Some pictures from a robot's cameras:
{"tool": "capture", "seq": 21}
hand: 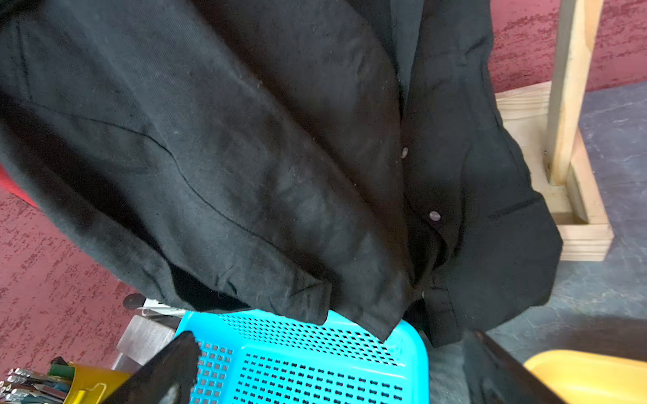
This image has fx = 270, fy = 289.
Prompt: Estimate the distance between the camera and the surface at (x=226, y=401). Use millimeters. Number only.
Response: 424

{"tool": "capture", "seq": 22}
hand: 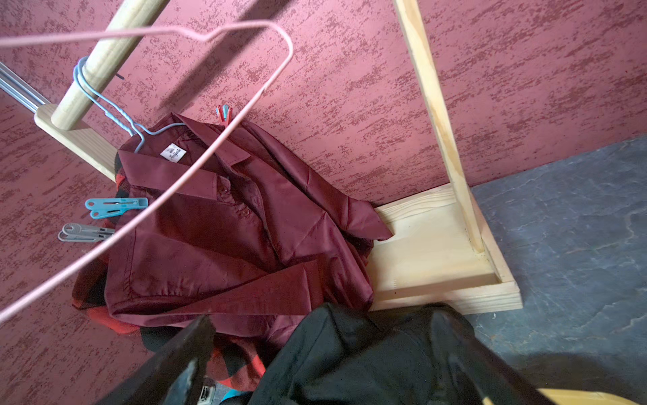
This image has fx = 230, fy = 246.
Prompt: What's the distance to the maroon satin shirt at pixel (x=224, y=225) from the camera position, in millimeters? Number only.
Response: 382

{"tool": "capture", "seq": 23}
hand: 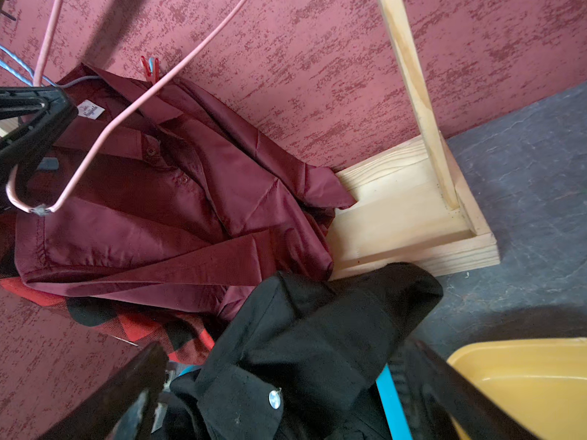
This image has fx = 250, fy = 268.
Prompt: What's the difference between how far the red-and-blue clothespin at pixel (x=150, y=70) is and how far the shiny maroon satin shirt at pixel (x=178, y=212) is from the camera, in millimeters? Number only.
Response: 61

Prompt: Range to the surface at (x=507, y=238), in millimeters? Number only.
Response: 352

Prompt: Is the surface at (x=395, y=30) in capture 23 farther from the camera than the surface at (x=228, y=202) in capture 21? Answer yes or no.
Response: Yes

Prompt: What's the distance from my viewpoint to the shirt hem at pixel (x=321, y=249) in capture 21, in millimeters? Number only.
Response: 181

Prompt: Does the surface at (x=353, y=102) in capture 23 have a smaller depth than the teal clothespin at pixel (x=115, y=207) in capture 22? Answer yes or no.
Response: No

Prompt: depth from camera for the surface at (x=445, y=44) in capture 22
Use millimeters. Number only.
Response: 358

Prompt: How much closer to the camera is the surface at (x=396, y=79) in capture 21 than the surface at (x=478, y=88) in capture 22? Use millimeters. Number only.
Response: 161

